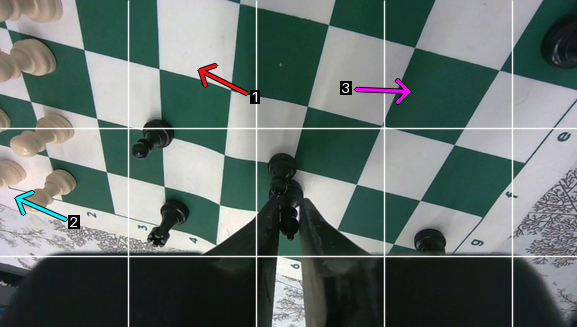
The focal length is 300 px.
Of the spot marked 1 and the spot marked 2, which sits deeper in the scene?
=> The spot marked 2.
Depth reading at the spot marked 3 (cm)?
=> 13.1cm.
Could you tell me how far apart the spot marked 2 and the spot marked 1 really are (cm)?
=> 17.9cm.
